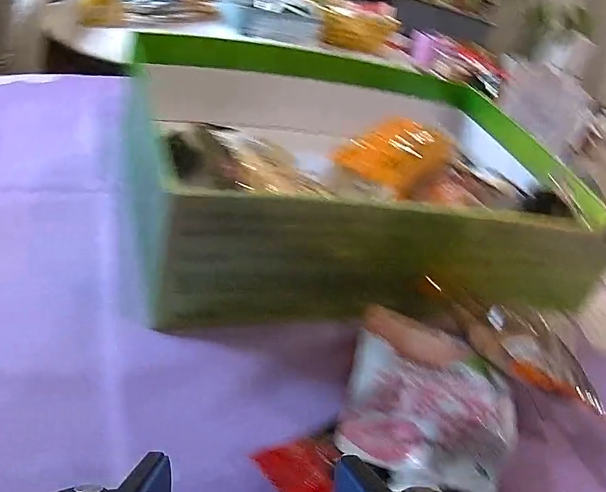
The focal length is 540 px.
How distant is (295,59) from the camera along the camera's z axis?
1.267 feet

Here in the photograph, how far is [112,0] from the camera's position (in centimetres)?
87.9

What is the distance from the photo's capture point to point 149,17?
96.9 centimetres

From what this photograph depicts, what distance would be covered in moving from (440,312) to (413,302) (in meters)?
0.018

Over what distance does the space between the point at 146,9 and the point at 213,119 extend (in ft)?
2.347

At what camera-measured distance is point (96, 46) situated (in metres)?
0.802

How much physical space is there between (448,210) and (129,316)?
0.145m

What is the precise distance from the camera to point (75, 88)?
39.8 centimetres

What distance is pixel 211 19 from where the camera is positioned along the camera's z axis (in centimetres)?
105.1

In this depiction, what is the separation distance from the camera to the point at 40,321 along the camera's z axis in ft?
0.669

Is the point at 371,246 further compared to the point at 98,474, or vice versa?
the point at 371,246

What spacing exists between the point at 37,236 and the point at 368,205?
15.8 centimetres

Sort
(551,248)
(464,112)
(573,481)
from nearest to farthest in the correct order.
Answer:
1. (573,481)
2. (551,248)
3. (464,112)

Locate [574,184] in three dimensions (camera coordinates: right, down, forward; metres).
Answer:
(0.185, -0.048, 0.338)

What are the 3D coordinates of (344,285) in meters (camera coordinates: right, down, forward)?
(0.019, 0.017, 0.244)

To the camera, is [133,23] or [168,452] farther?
[133,23]

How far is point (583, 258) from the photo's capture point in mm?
291
